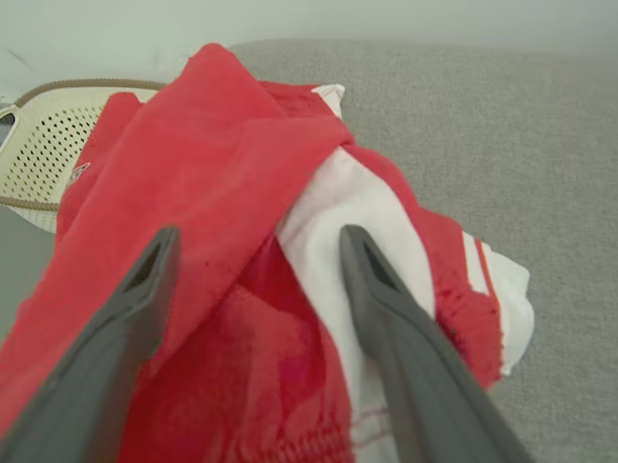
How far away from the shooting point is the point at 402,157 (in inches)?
8.86

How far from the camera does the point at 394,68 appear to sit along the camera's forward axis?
0.274 meters

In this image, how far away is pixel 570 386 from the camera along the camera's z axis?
0.549ft

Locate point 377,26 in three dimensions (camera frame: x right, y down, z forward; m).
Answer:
(0.070, -0.210, 0.404)

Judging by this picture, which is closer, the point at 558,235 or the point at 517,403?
the point at 517,403

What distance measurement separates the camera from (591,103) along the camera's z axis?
256mm

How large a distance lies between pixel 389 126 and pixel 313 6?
232mm

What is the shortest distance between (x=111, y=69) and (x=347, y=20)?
32.2cm

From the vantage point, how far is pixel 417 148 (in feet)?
0.749

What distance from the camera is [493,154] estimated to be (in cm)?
22.7

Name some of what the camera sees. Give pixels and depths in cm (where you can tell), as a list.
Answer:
- basket (29, 151): 54.3 cm
- crumpled red-and-white garment (214, 151)

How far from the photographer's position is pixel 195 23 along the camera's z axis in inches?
16.69

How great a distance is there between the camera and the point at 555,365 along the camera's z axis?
0.171 meters

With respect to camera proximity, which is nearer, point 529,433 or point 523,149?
point 529,433

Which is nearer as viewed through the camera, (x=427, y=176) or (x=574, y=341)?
(x=574, y=341)

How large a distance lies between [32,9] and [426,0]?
0.463 m

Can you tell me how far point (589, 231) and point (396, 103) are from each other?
0.392 ft

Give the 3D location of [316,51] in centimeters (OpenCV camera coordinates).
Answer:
(0.6, -13.5, 29.2)
